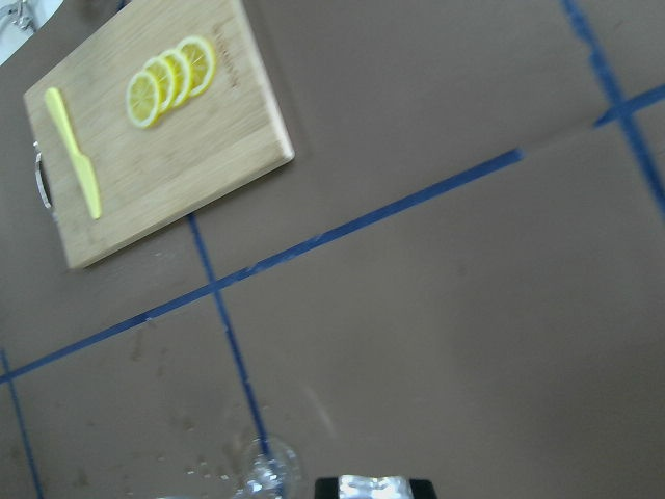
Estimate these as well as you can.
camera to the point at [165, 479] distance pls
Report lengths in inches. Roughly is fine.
about 21 in
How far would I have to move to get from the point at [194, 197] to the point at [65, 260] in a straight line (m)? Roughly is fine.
about 0.24 m
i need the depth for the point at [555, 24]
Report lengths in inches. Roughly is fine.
about 14 in
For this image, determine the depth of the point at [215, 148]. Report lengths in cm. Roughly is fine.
about 47 cm
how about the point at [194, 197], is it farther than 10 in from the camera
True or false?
true
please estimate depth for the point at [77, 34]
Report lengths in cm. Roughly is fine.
about 58 cm
